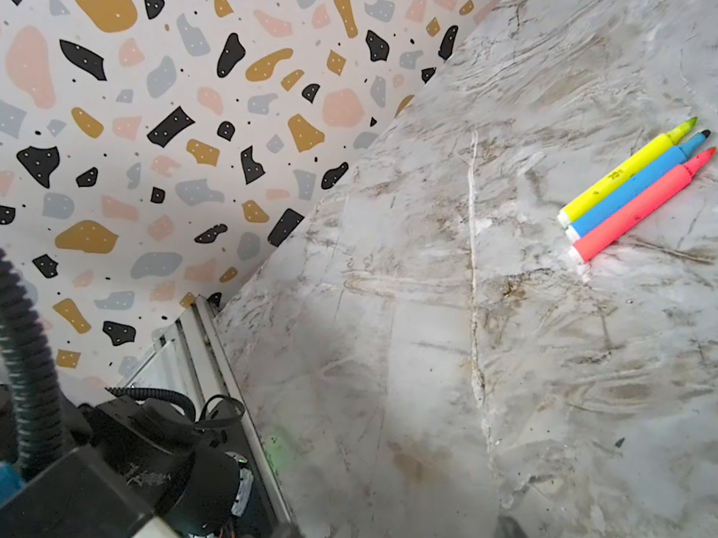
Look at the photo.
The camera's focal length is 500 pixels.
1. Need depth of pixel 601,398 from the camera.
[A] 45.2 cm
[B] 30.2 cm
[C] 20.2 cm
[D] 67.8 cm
B
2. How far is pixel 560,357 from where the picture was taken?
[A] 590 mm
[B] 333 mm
B
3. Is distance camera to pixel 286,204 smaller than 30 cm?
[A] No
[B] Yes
A
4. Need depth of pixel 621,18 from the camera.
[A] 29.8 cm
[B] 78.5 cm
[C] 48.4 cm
C
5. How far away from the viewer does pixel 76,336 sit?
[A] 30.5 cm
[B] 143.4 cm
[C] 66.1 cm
C
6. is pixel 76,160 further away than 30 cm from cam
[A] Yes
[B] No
A
